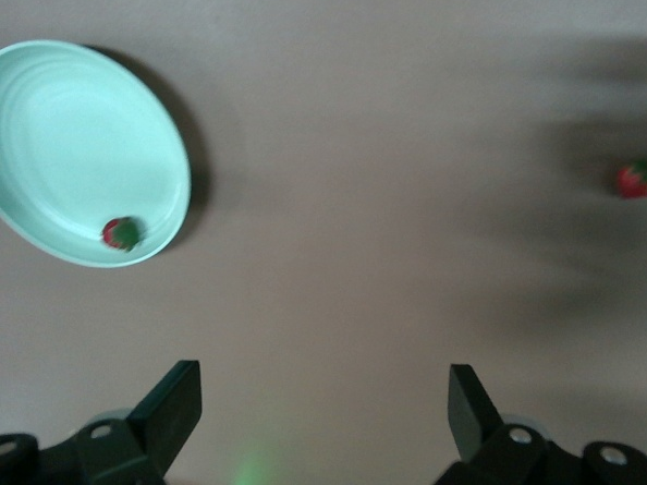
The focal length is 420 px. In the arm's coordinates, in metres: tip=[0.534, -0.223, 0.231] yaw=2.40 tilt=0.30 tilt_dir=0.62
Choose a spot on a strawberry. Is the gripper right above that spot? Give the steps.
Strawberry: at (639, 179)
Going straight down, the gripper lands at: (356, 199)
Gap right in the picture: about 0.231 m
Gap up in the picture: about 0.025 m
Picture right, in the arm's axes = (cos(yaw), sin(yaw)) = (cos(2.40), sin(2.40)) = (-0.737, 0.675)
Picture up, in the arm's axes = (-sin(yaw), cos(yaw)) = (-0.675, -0.737)
Move = gap right * picture right + gap up * picture up = 0.231 * (-0.737, 0.675) + 0.025 * (-0.675, -0.737) = (-0.187, 0.138) m
Goal = tip + move = (0.534, -0.223) + (-0.187, 0.138) = (0.347, -0.085) m
Distance to move = sqrt((-0.187)^2 + 0.138^2) = 0.232 m
Lined up (within 0.02 m)? 0.232 >= 0.02, so no
